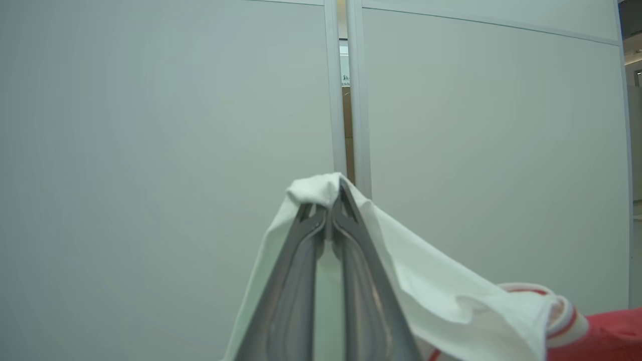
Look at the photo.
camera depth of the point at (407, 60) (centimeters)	59
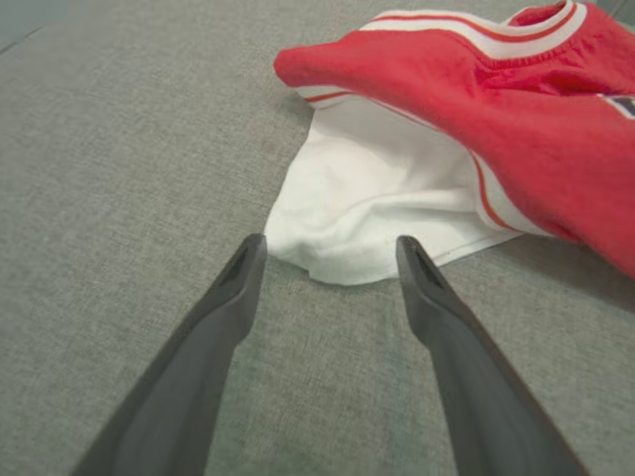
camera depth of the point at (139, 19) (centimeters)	20
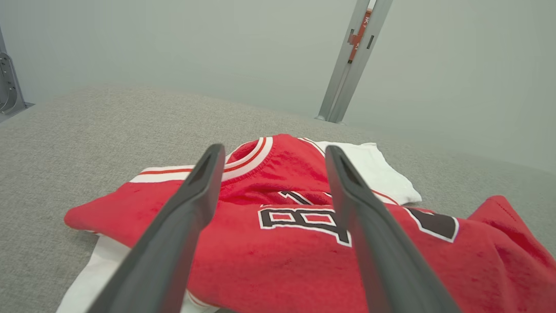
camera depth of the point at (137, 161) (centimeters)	26
